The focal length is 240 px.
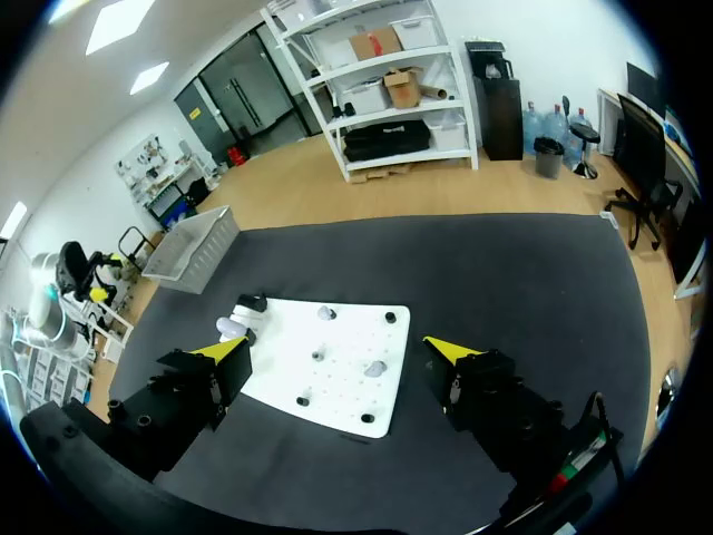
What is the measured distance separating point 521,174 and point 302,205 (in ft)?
6.404

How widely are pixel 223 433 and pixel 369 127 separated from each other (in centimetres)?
231.7

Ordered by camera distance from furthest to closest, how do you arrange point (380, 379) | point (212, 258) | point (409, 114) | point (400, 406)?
1. point (409, 114)
2. point (212, 258)
3. point (380, 379)
4. point (400, 406)

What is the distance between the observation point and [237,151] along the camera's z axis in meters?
4.251

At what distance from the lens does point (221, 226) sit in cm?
53.7

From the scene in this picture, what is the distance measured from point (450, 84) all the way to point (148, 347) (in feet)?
7.943

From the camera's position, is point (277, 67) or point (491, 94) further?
point (277, 67)

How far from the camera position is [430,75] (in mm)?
1406

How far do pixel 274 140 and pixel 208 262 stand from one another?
428.6 cm

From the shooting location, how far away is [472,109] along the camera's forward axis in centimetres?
157.1

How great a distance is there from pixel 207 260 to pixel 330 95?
3.365 metres

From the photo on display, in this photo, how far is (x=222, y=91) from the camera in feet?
10.649

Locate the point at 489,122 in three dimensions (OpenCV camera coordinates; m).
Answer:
(1.173, -1.101, 1.376)

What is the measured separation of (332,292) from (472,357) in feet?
0.919

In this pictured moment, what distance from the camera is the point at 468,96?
117.4 centimetres

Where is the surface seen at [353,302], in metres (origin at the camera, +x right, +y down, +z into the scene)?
(0.015, 0.059, 0.321)

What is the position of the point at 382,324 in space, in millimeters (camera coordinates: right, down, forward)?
(48, 78, 274)

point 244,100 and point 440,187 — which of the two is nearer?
point 440,187

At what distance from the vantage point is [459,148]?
1.567 metres

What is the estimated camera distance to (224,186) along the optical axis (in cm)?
383.8

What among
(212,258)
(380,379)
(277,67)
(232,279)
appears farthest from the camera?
(277,67)

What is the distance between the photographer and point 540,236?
260 millimetres
